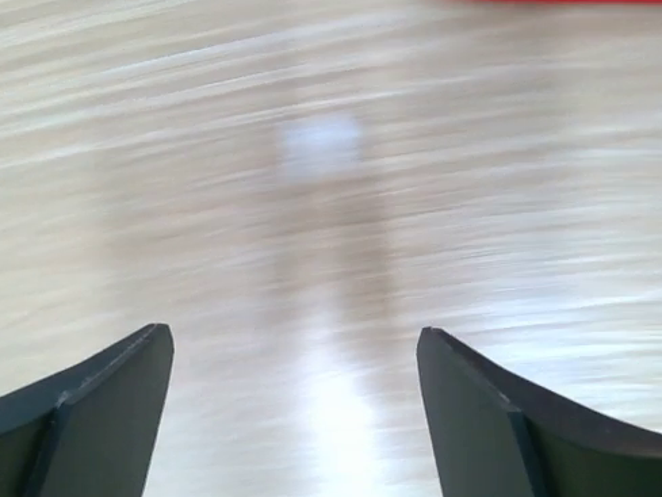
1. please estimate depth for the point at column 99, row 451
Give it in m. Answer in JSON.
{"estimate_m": 0.096}
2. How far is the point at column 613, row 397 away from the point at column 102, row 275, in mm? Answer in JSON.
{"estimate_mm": 258}
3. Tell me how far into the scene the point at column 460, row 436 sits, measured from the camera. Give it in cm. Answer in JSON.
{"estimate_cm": 11.3}
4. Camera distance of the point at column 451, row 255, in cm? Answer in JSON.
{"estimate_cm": 25.2}
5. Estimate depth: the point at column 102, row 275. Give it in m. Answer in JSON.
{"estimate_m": 0.275}
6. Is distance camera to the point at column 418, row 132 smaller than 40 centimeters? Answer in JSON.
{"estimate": true}
